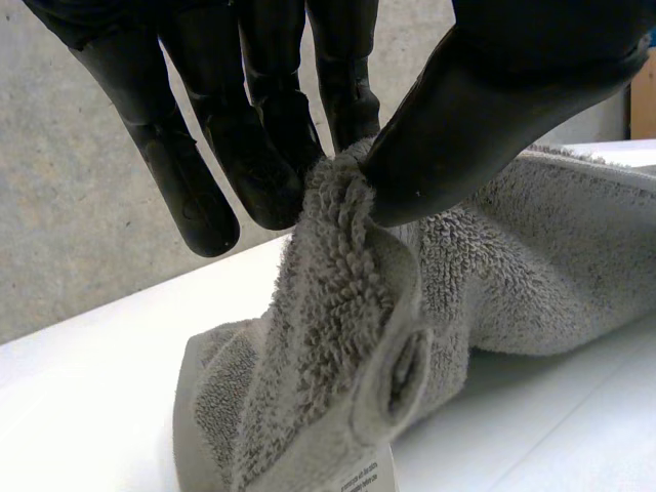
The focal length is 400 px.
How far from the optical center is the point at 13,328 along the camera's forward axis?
529mm

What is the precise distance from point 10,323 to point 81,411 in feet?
0.77

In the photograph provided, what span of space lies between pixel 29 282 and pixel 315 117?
0.50 metres

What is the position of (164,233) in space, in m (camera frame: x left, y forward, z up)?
(0.248, 0.606, 0.025)

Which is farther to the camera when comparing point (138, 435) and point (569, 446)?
point (138, 435)

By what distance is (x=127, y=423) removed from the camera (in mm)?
369

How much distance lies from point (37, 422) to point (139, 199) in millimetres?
312

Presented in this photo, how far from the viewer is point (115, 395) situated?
15.87 inches

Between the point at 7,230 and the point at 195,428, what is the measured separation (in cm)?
44.7

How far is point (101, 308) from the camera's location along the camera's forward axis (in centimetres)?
56.7

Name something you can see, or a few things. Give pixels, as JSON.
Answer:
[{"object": "small white label", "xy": [364, 480]}, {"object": "towel", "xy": [338, 338]}]

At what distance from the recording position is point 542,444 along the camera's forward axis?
11.52 inches

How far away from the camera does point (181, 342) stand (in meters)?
0.47

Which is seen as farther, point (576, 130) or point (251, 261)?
point (576, 130)

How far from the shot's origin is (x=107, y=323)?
52.7cm

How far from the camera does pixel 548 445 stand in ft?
0.95

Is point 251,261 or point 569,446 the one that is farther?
point 251,261

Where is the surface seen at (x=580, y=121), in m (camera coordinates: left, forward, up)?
(-0.706, 1.119, 0.360)
